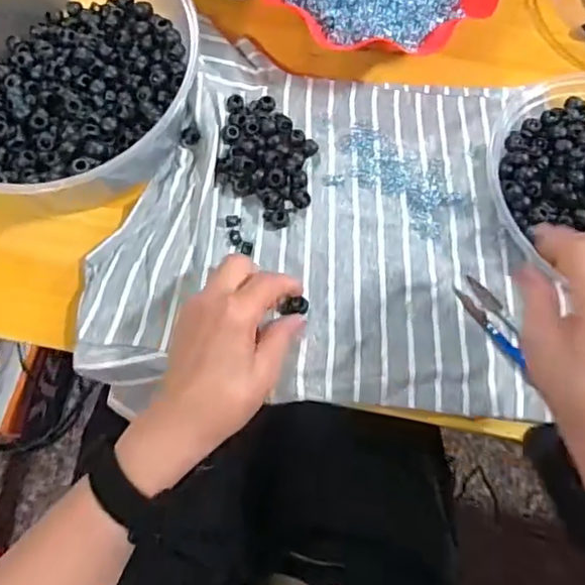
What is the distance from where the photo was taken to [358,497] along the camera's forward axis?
0.52 metres

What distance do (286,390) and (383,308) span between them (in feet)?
0.31

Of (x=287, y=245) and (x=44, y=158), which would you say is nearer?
(x=44, y=158)

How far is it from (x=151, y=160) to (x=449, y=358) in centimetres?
27.9

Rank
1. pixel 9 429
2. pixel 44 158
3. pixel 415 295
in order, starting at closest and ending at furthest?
1. pixel 44 158
2. pixel 415 295
3. pixel 9 429

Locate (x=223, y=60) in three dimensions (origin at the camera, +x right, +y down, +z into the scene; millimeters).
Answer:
(-63, -210, 515)

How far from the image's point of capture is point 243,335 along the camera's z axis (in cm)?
40.9

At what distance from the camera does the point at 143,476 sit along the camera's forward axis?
0.40m

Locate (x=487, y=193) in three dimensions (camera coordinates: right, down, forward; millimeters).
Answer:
(163, -88, 510)

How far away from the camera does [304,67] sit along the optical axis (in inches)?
21.57

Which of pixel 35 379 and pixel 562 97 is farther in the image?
pixel 35 379

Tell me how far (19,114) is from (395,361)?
0.34 metres

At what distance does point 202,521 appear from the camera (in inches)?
20.26

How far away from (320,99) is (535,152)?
18.7 centimetres

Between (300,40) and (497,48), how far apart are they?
197mm

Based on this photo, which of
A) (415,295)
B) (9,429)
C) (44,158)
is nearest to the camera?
(44,158)

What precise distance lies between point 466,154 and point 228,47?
235mm

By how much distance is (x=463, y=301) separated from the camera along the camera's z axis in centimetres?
49.1

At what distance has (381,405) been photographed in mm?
466

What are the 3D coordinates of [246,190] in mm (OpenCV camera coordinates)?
(-38, -88, 494)

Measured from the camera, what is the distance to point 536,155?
49.6 centimetres

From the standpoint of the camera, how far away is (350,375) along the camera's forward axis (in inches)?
18.52

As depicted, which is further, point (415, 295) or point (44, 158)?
point (415, 295)
